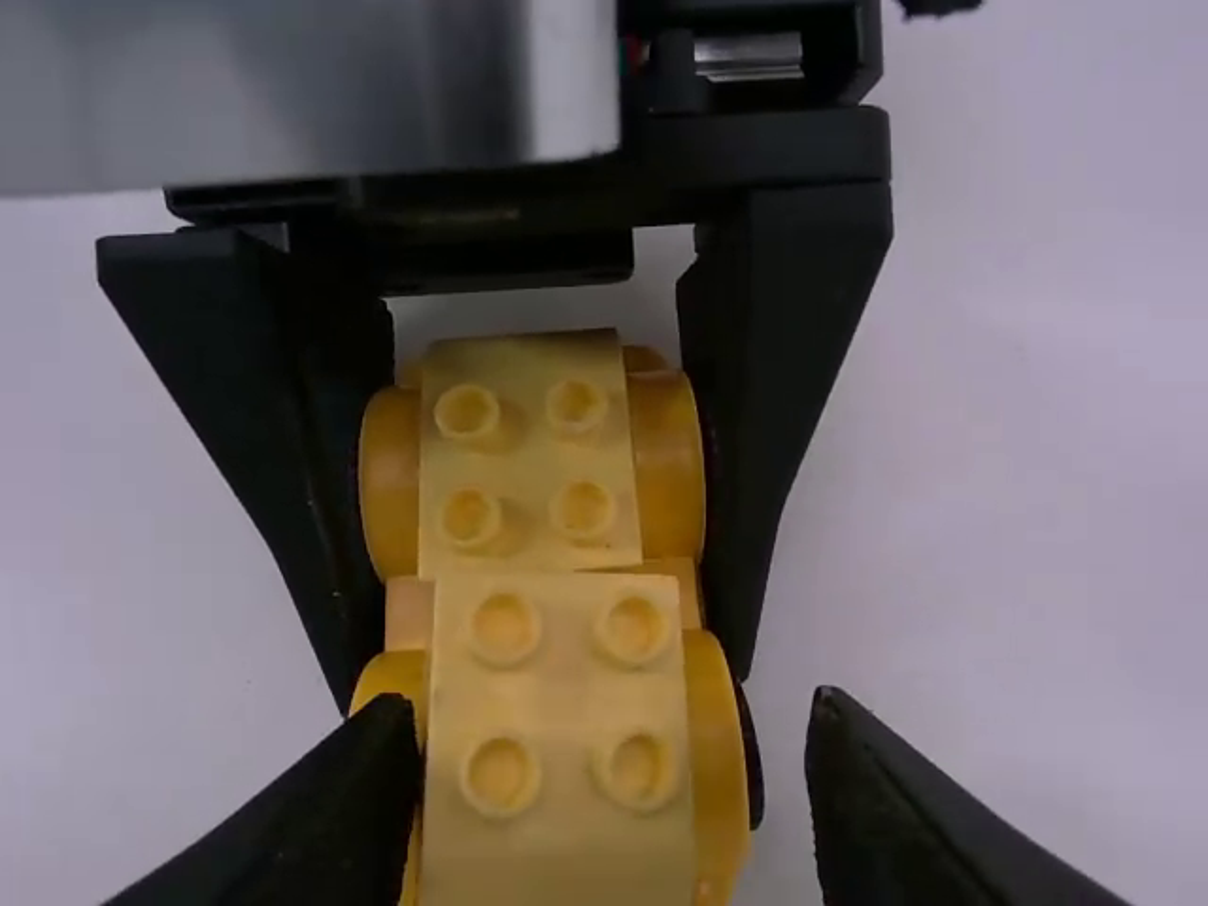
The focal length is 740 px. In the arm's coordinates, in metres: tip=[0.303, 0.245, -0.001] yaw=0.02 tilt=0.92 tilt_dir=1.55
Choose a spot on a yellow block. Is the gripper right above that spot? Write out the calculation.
Yellow block: pixel (559, 772)
Where the gripper would land: (611, 733)
Gap right in the picture ≈ -0.007 m
Gap up in the picture ≈ -0.005 m
Picture right, in the arm's axes = (cos(yaw), sin(yaw)) = (cos(0.02), sin(0.02)) = (1.000, 0.020)
Picture up, in the arm's axes = (-sin(yaw), cos(yaw)) = (-0.020, 1.000)
Move = gap right * picture right + gap up * picture up = -0.007 * (1.000, 0.020) + (-0.005) * (-0.020, 1.000) = (-0.007, -0.005) m
Target = tip + move = (0.303, 0.245) + (-0.007, -0.005) = (0.296, 0.240) m
Distance to move = sqrt((-0.007)^2 + (-0.005)^2) = 0.009 m
Lined up (within 0.02 m)? 0.009 < 0.02, so yes
